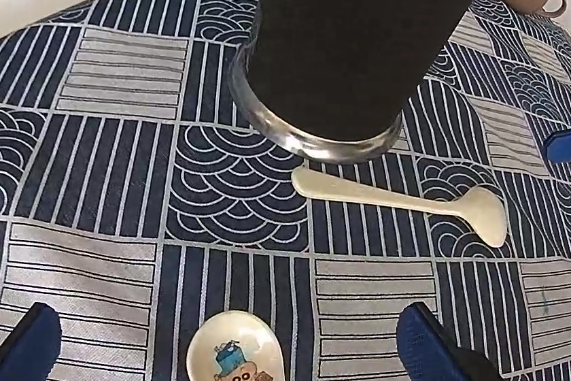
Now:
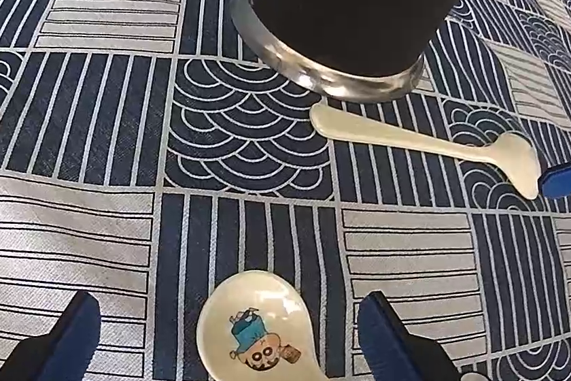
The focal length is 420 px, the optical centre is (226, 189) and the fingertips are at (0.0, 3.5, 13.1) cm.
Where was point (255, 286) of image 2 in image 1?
[237, 323]
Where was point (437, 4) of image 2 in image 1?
[411, 70]
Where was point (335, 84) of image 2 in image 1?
[316, 148]
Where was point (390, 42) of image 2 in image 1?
[366, 109]
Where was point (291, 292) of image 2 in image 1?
[266, 329]
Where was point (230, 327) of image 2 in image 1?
[215, 355]
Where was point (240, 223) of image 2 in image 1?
[227, 270]
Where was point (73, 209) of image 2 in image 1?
[89, 255]
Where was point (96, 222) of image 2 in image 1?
[108, 266]
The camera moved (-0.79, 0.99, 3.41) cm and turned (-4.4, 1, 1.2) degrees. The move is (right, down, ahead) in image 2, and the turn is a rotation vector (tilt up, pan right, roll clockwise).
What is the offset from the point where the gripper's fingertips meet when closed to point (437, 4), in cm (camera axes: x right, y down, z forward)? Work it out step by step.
In image 1: (411, 70)
Lens distortion: too large to triangulate
Estimated depth ≈ 16.0 cm
Right of the camera ≈ 9.6 cm
Down from the camera ≈ -8.4 cm
From the fingertips = (right, down, depth) − fingertips = (9.6, -8.4, 16.0) − (0.0, 3.5, 13.1) = (9.6, -11.9, 2.9) cm
Would closing now pinch that exact spot? no
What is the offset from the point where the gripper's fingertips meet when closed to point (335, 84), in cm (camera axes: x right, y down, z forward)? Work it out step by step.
In image 1: (316, 148)
Lens distortion: too large to triangulate
Estimated depth ≈ 19.9 cm
Right of the camera ≈ 5.4 cm
Down from the camera ≈ -5.2 cm
From the fingertips = (right, down, depth) − fingertips = (5.4, -5.2, 19.9) − (0.0, 3.5, 13.1) = (5.4, -8.7, 6.8) cm
Would closing now pinch that exact spot? no
